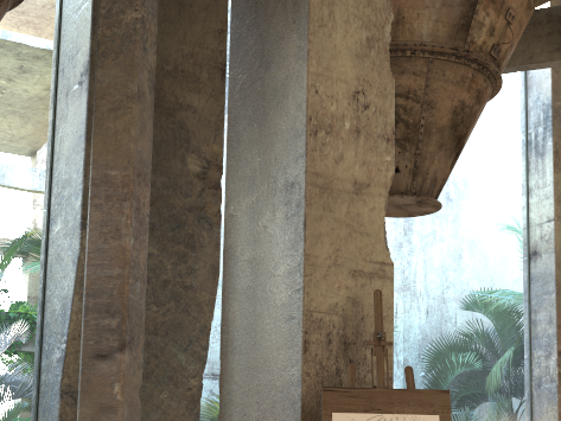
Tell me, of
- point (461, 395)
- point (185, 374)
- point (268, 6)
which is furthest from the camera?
point (461, 395)

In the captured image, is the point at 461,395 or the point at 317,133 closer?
the point at 317,133

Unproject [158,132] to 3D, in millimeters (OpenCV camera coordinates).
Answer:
(-1114, -705, 9629)

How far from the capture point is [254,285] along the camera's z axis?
21.2ft

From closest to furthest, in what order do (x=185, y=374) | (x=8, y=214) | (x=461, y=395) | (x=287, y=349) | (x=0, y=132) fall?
(x=287, y=349) < (x=185, y=374) < (x=8, y=214) < (x=0, y=132) < (x=461, y=395)

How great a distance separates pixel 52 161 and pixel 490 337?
46.1 m

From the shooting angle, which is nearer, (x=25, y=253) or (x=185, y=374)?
(x=185, y=374)

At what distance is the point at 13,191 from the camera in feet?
78.4

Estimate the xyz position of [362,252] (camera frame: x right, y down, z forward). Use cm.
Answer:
(48, 25, 616)

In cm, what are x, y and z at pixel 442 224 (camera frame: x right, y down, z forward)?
(901, 82, 5786)

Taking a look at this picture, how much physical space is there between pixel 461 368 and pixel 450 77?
4623 centimetres

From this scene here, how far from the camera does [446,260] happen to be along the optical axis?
5761 centimetres

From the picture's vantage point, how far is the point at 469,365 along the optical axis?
53547 millimetres

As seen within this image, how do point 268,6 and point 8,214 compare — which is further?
point 8,214

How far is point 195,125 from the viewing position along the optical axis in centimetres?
983

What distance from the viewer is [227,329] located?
672 cm

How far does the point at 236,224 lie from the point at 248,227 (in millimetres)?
178

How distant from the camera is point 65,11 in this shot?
34.0 feet

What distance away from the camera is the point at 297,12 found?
21.2ft

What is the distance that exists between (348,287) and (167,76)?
171 inches

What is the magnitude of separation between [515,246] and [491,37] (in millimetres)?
51936

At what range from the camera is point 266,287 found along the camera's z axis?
632 centimetres

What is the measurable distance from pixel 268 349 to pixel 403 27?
14.2 feet
